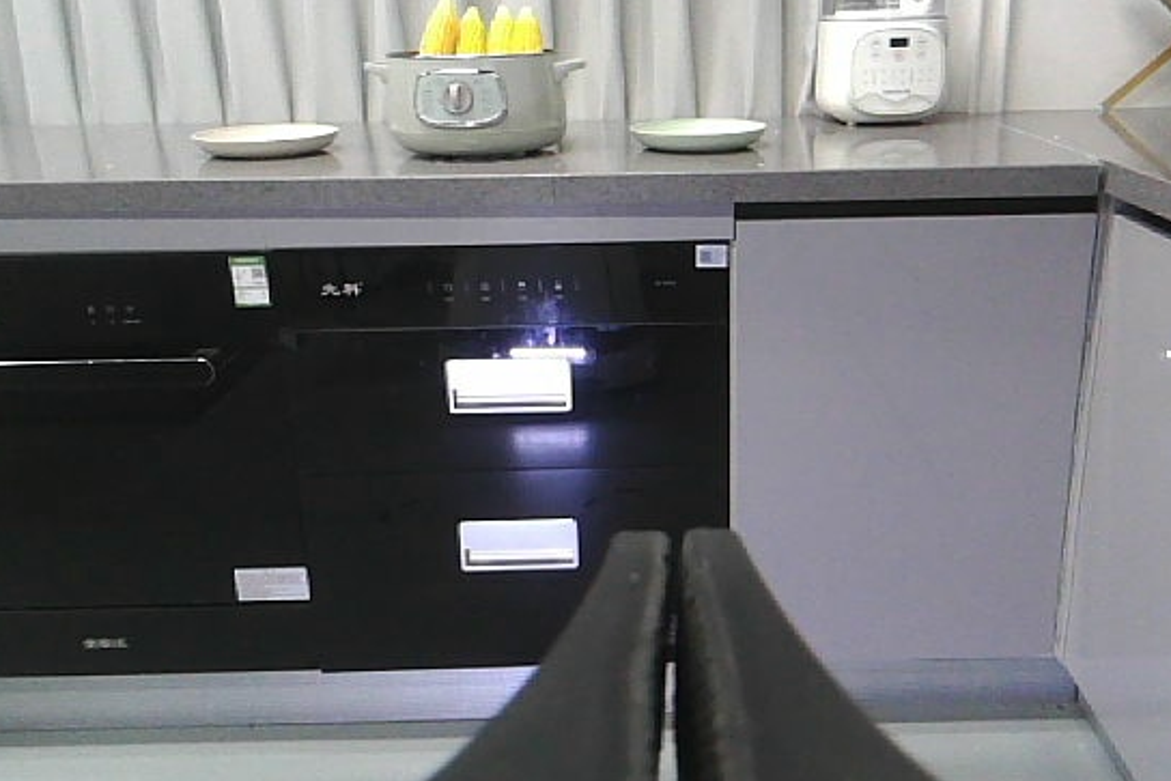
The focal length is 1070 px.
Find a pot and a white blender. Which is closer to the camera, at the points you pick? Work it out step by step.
Pot: at (466, 106), depth ≈ 138.6 cm
White blender: at (881, 31), depth ≈ 168.1 cm
Comparison: 138.6 < 168.1
Answer: pot
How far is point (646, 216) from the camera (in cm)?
134.8
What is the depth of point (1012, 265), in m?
1.370
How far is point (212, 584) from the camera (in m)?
1.510
